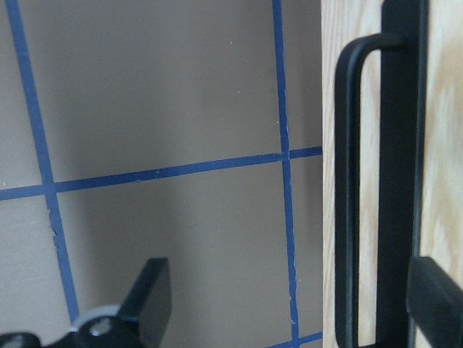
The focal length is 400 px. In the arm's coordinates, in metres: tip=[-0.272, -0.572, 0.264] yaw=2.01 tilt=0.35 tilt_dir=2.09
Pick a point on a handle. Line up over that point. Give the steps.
Handle: pixel (401, 40)
Going straight down, the gripper lands at: (188, 163)
Gap right in the image ~ 0.075 m
Gap up in the image ~ 0.093 m
Image right, in the arm's axes = (cos(yaw), sin(yaw)) = (cos(2.01), sin(2.01)) = (-0.425, 0.905)
Image up, in the arm's axes = (-sin(yaw), cos(yaw)) = (-0.905, -0.425)
Move = gap right * image right + gap up * image up = 0.075 * (-0.425, 0.905) + 0.093 * (-0.905, -0.425) = (-0.116, 0.028) m
New position = tip + move = (-0.272, -0.572) + (-0.116, 0.028) = (-0.388, -0.544) m
Distance to move = sqrt((-0.116)**2 + 0.028**2) = 0.119 m
Lined up before moving (within 0.02 m)? 0.119 >= 0.02, so no
